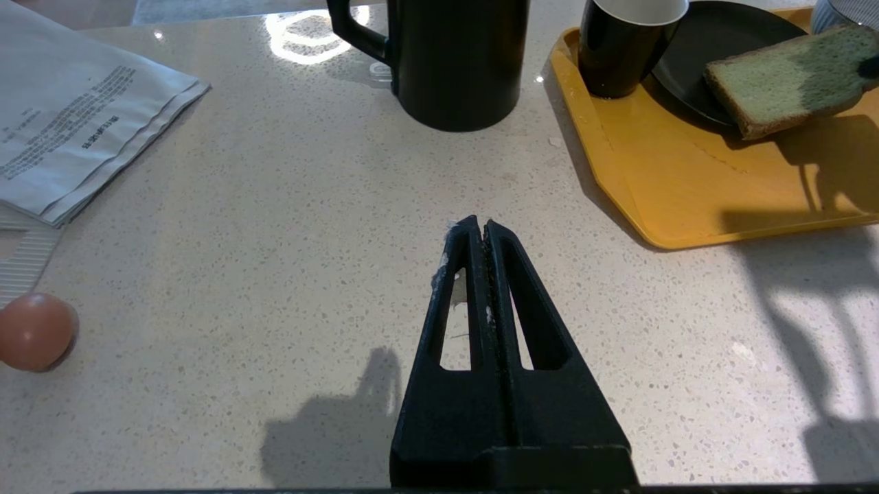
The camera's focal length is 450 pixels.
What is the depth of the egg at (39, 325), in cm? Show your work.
True size ≈ 5.8 cm
Edges: (39, 293), (39, 372)
Size in the image = 372 − 293 = 79 px
Distance = focal length × true size ÷ size in the image = 450 × 5.8 ÷ 79 = 33.0 cm
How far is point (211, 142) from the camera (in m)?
0.45
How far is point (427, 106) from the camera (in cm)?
44.5
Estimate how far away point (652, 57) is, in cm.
43.7
